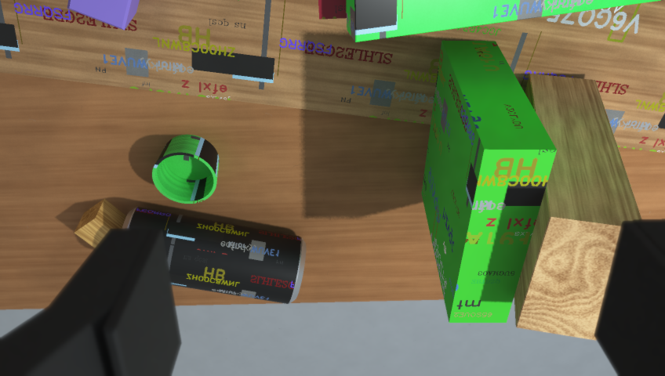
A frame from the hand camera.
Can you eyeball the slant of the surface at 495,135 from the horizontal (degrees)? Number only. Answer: 90
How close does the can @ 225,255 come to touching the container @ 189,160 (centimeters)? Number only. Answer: 2
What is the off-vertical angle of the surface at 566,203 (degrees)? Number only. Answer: 0
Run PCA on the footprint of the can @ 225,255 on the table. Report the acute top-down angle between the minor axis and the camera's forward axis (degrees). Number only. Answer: 14
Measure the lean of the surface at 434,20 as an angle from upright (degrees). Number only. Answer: 77
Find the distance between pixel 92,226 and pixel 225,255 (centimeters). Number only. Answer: 10
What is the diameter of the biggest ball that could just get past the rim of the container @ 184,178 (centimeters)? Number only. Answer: 4
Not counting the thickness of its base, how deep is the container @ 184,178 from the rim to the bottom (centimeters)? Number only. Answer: 2
